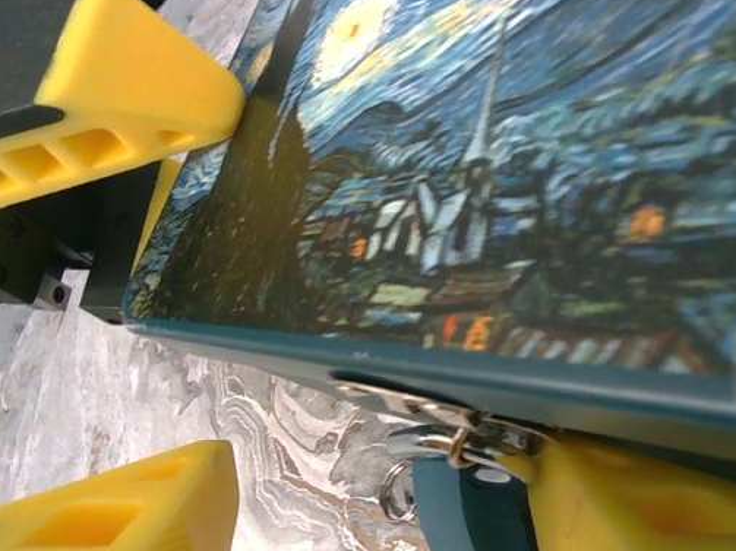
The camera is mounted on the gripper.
The actual distance between the painted box at pixel (564, 116) and the spot at (274, 130) is close to 7 cm.
The actual distance between the spot at (98, 350) and the spot at (217, 369) is close to 16 cm.
The actual distance between the tiny blue padlock at pixel (479, 528) and the spot at (294, 450) is close to 10 cm.
